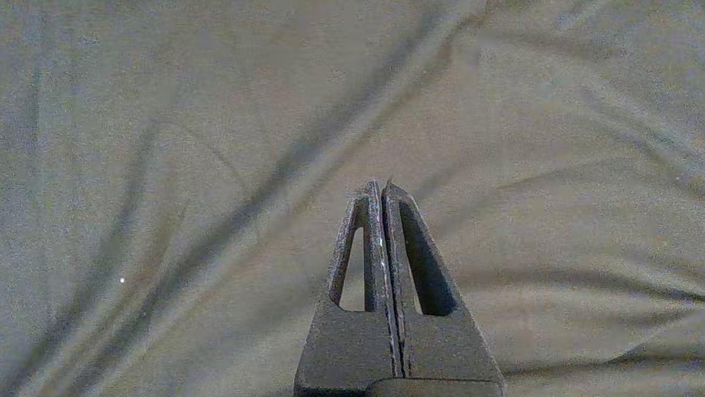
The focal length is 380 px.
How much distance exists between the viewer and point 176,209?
0.18m

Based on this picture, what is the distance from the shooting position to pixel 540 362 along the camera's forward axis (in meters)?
0.23

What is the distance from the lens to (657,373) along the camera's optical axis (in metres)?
0.25

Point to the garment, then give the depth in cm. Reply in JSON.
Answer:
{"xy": [204, 139], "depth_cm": 18.1}

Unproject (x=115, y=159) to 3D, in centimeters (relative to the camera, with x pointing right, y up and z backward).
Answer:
(-10.9, 1.8, -17.2)

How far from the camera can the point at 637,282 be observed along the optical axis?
241mm

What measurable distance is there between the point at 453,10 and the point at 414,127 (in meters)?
0.07

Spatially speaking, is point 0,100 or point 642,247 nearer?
point 0,100

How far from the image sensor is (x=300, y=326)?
0.653 feet

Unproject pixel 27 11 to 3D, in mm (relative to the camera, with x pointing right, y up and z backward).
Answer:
(-137, 79, -160)

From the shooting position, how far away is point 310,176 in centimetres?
19.3

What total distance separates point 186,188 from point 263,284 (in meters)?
0.06

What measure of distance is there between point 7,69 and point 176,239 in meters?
0.10

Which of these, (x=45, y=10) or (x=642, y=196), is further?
(x=642, y=196)

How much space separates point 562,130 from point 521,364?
143mm

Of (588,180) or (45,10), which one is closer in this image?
(45,10)

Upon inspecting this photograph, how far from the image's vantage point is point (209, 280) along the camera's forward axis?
0.18 m

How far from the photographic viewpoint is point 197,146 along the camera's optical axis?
18.0 cm
